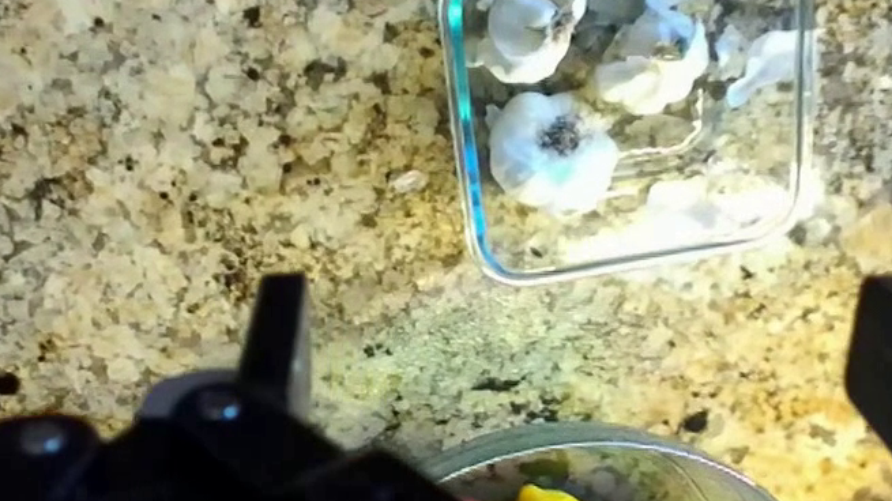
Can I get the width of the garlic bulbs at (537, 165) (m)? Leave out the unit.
0.063

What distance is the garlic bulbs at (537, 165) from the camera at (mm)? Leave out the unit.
475

